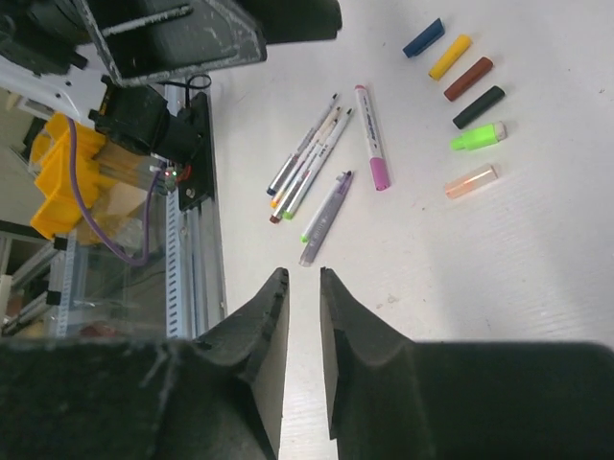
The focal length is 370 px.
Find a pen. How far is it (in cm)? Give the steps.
Location: (327, 218)
Edge pixels: (302, 266), (350, 171)
Span in the image = sqrt((350 - 302)**2 + (266 - 171)**2) = 106 px
Actual span ~ 10.5 cm
Distance = focal length * actual span / span in the image = 370 * 10.5 / 106 = 36.7 cm
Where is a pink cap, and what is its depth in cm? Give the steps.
Location: (378, 165)
Edge pixels: (376, 158), (383, 189)
Span in the image = sqrt((383 - 376)**2 + (189 - 158)**2) = 32 px
Actual span ~ 3.1 cm
Distance = focal length * actual span / span in the image = 370 * 3.1 / 32 = 35.8 cm
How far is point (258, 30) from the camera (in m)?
0.135
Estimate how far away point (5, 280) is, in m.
0.918
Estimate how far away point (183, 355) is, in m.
0.036
